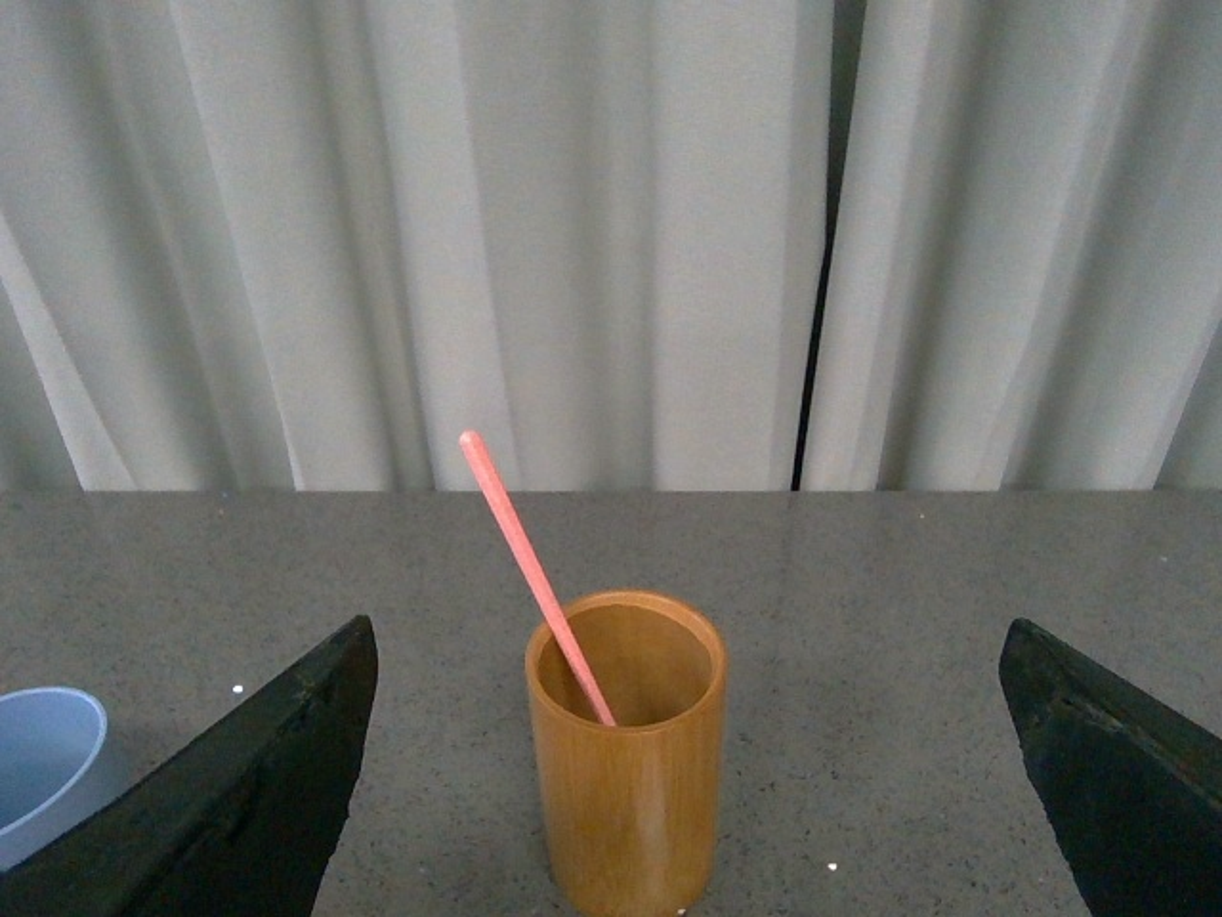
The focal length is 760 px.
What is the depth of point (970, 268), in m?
0.587
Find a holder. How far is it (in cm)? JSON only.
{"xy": [629, 812], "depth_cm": 29.7}
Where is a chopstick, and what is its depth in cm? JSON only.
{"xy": [537, 591], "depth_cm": 31.9}
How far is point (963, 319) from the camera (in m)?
0.607
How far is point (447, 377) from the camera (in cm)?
62.3
